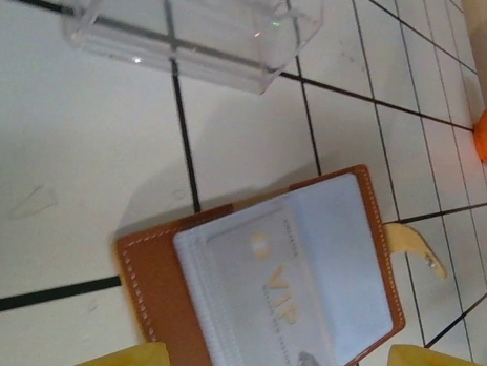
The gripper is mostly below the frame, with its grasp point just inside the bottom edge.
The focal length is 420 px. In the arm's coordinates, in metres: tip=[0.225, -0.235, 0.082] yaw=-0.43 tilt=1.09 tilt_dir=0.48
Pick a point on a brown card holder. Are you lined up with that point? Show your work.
Brown card holder: at (148, 260)
Where the gripper would land, going straight down: (111, 358)
Offset right in the image ≈ 0.007 m
Offset up in the image ≈ 0.034 m
Image right, in the arm's axes = (cos(yaw), sin(yaw)) = (cos(-0.43), sin(-0.43)) = (0.909, -0.417)
Image up, in the arm's axes = (-sin(yaw), cos(yaw)) = (0.417, 0.909)
Move = offset right × image right + offset up × image up = 0.007 × (0.909, -0.417) + 0.034 × (0.417, 0.909) = (0.021, 0.028) m
Target = tip + move = (0.225, -0.235) + (0.021, 0.028) = (0.246, -0.207) m
Distance to move = √(0.021² + 0.028²) = 0.035 m
Lined up (within 0.02 m)? 0.035 ≥ 0.02, so no
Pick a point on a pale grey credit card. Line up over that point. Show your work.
Pale grey credit card: at (257, 257)
Where the gripper would land, going straight down: (111, 358)
Offset right in the image ≈ 0.054 m
Offset up in the image ≈ 0.041 m
Image right, in the arm's axes = (cos(yaw), sin(yaw)) = (cos(-0.43), sin(-0.43)) = (0.909, -0.417)
Image up, in the arm's axes = (-sin(yaw), cos(yaw)) = (0.417, 0.909)
Move = offset right × image right + offset up × image up = 0.054 × (0.909, -0.417) + 0.041 × (0.417, 0.909) = (0.066, 0.015) m
Target = tip + move = (0.225, -0.235) + (0.066, 0.015) = (0.291, -0.220) m
Distance to move = √(0.066² + 0.015²) = 0.068 m
Lined up before the move (within 0.02 m)? 0.068 ≥ 0.02, so no
